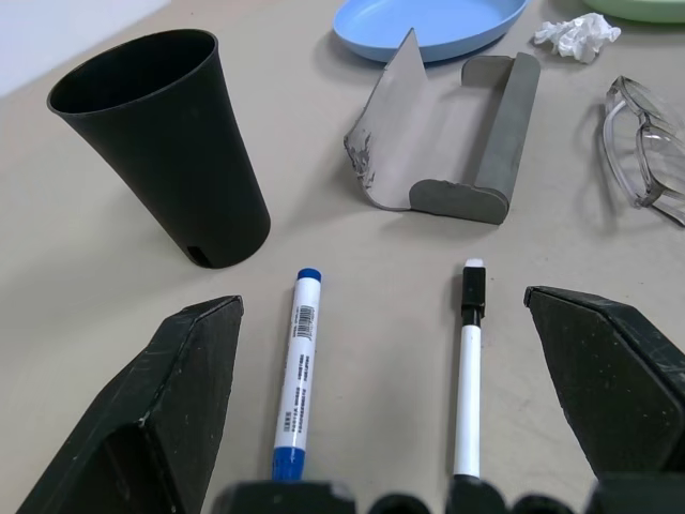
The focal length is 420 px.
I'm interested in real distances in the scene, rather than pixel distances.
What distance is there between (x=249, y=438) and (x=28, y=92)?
1.661ft

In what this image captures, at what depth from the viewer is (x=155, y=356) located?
6.8 centimetres

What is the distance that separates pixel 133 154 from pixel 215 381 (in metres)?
0.136

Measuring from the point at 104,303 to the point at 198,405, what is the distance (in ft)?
0.681

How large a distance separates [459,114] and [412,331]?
0.179m

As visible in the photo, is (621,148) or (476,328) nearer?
(476,328)

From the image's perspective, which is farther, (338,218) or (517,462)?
(338,218)

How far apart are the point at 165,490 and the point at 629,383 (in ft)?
0.243

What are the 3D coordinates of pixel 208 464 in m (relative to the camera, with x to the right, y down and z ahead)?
(-0.024, 0.037, 0.076)

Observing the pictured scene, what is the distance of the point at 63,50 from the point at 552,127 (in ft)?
1.942

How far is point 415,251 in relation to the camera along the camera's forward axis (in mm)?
231

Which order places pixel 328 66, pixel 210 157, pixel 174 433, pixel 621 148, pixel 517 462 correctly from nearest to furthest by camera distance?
pixel 174 433
pixel 517 462
pixel 210 157
pixel 621 148
pixel 328 66

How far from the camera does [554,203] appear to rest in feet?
0.772

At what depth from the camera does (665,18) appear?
1.052 ft

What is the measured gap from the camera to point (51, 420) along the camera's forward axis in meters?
0.203

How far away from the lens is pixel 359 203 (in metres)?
0.262

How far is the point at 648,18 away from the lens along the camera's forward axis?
327 millimetres

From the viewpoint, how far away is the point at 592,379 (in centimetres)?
7.7

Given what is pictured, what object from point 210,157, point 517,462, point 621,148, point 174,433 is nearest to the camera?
point 174,433

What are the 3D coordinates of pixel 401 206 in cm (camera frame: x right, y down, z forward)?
(3.5, -3.1, 25.2)

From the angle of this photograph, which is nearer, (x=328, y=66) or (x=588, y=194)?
(x=588, y=194)

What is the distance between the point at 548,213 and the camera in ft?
0.759

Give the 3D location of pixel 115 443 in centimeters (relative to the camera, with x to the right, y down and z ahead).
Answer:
(-3.1, 2.5, 5.7)
